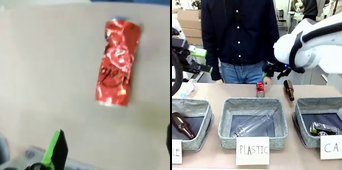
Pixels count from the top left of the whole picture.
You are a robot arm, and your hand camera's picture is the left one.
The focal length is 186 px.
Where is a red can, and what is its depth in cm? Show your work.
Location: (117, 63)
Endpoints: (111, 104), (124, 20)
Apparent span = √((124 − 111)² + (104 − 20)²) = 85 px
Actual span ≈ 10.5 cm
Distance from the camera = focal length × actual span ÷ apparent span = 186 × 10.5 ÷ 85 = 23.0 cm
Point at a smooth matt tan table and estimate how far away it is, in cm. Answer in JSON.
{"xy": [23, 80], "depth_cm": 33.1}
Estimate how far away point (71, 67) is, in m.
0.291
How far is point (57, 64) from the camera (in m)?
0.303
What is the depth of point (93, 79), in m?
0.275
